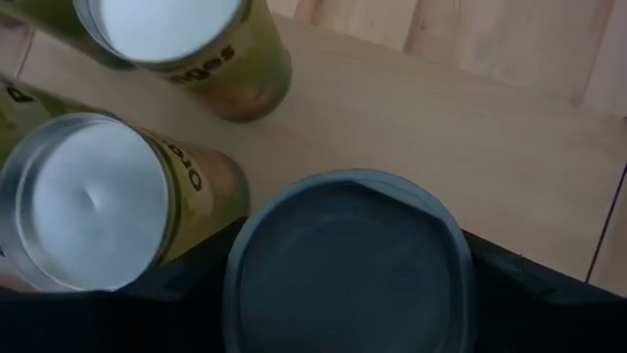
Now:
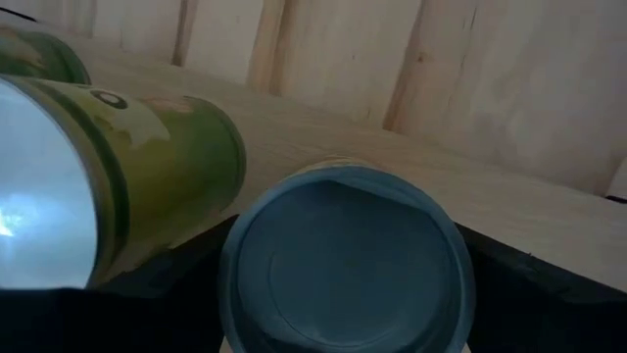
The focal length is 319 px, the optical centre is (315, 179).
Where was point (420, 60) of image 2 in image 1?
[422, 28]
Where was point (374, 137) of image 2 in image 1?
[393, 57]
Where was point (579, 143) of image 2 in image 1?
[545, 92]
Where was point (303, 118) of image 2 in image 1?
[339, 41]
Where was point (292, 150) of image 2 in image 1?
[329, 65]
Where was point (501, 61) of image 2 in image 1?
[482, 30]
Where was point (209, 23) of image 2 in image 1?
out of view
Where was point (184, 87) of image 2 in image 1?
hidden
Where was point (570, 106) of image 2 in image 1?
[535, 64]
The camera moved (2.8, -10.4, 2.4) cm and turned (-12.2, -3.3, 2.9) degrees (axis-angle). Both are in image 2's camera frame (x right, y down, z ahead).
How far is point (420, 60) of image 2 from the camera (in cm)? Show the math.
Same point in image 1: (422, 28)
Lens distortion: small
Without the rotation = (422, 28) rotated by (12.2, 3.3, -2.9) degrees = (449, -78)
Disparity in y = -78 - 60 = -138 px
Pixels from centre = -78 - 179 = -257 px
Depth = (focal length * move down - pixels from centre * move ahead) / disparity = (319 * (-10.4) - (-257) * 2.4) / (-138) = (-3317.6 - (-616.8)) / (-138) = -2700.8 / (-138) = 19.6 cm
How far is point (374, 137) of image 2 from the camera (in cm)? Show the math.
Same point in image 1: (393, 57)
Lens distortion: small
Without the rotation = (393, 57) rotated by (12.2, 3.3, -2.9) degrees = (414, -37)
Disparity in y = -37 - 137 = -174 px
Pixels from centre = -37 - 179 = -216 px
Depth = (focal length * move down - pixels from centre * move ahead) / disparity = (319 * (-10.4) - (-216) * 2.4) / (-174) = (-3317.6 - (-518.4)) / (-174) = -2799.2 / (-174) = 16.1 cm
